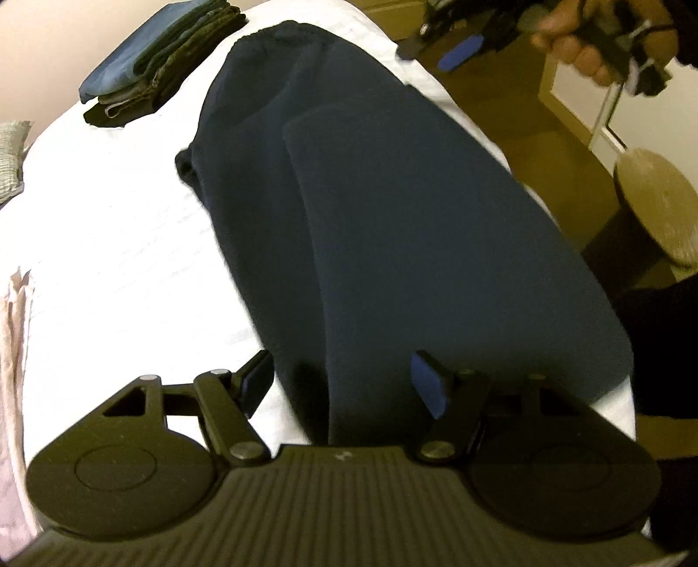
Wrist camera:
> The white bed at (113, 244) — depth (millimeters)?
286 mm
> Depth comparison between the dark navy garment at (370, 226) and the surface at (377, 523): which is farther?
the dark navy garment at (370, 226)
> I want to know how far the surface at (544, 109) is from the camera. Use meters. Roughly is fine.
0.97 m
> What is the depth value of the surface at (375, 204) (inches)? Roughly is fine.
8 in
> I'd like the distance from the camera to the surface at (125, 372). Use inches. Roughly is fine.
9 in
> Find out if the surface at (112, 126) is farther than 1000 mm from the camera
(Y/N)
N
